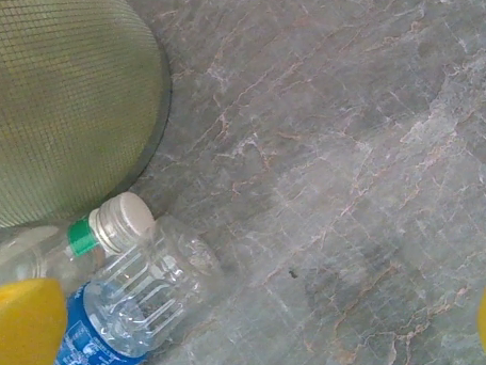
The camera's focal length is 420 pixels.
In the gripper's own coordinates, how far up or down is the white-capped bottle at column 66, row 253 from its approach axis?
Down: 12.4 cm.
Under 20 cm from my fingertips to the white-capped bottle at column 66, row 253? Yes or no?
No.
